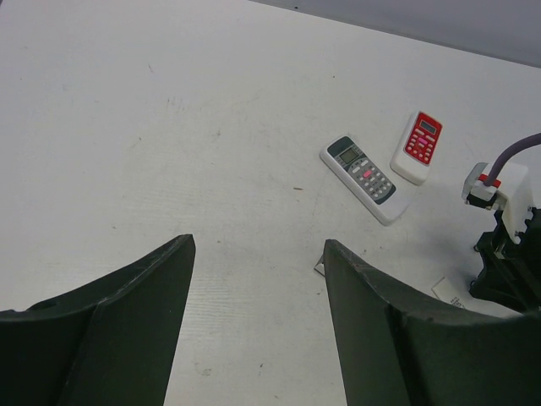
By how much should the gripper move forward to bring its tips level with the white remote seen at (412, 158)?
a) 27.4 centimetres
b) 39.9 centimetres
a) 27.4 centimetres
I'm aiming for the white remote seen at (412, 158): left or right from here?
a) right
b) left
a) right
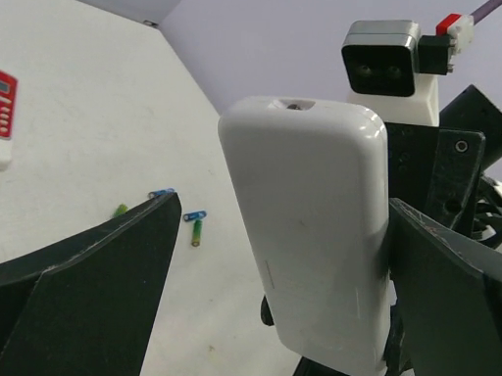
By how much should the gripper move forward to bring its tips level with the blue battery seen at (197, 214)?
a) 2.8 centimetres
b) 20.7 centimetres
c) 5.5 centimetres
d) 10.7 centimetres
b) 20.7 centimetres
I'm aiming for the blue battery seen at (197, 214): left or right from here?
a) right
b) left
b) left
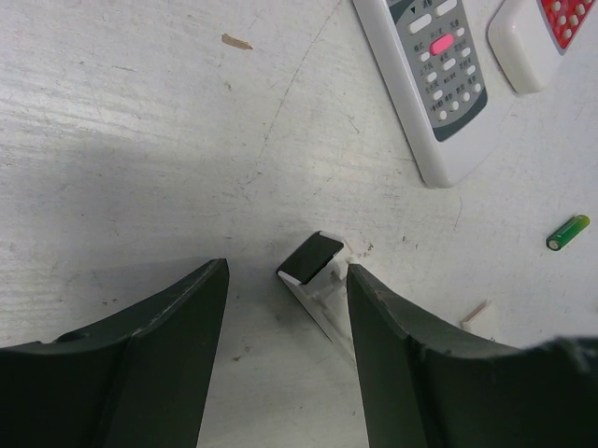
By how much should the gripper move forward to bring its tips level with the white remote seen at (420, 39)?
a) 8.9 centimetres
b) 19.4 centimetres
a) 8.9 centimetres
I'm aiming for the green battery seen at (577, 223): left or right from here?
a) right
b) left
a) right
